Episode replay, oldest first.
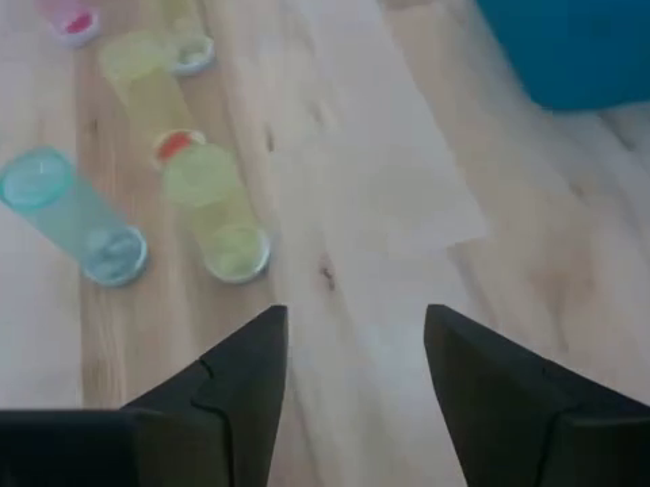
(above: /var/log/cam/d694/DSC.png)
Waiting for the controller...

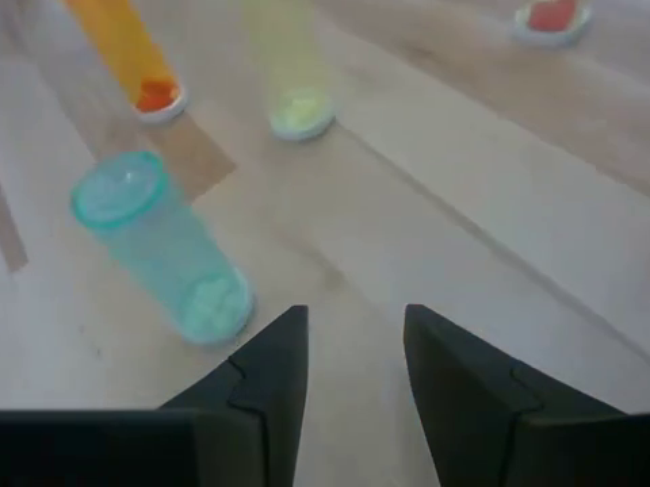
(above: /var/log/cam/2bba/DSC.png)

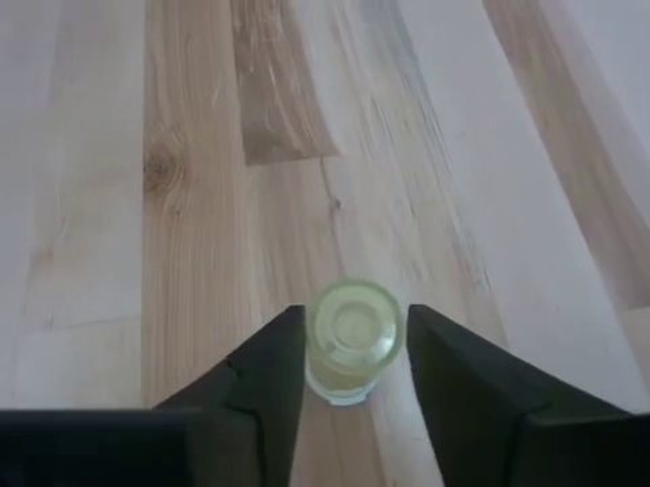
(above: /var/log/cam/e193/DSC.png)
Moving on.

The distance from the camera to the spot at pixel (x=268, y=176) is 18.5 cm.
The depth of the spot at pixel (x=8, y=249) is 16.9 cm.
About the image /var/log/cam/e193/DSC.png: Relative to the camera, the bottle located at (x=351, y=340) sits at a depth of 10.1 cm.
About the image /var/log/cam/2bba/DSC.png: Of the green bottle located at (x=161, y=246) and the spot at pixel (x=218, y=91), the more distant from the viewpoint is the spot at pixel (x=218, y=91).
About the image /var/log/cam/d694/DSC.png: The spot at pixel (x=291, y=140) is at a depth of 21.4 cm.
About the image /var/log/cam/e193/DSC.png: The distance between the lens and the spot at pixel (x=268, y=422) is 6.4 cm.
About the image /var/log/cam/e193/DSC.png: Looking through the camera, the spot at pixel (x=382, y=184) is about 18.5 cm away.
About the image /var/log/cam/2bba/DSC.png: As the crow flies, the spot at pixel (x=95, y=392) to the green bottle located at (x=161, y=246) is 7.1 cm.
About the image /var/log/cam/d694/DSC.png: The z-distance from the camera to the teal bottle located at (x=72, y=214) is 14.2 cm.
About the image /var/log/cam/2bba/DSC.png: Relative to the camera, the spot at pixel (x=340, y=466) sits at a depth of 11.5 cm.
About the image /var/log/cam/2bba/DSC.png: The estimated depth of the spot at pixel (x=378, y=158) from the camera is 16.8 cm.
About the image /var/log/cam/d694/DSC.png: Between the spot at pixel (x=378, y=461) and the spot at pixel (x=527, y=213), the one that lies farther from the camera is the spot at pixel (x=527, y=213).
